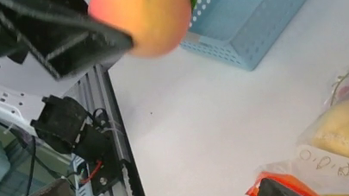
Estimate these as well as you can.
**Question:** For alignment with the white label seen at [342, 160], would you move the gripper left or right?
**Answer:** Right

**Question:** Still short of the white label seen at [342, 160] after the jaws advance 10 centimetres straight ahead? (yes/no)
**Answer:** No

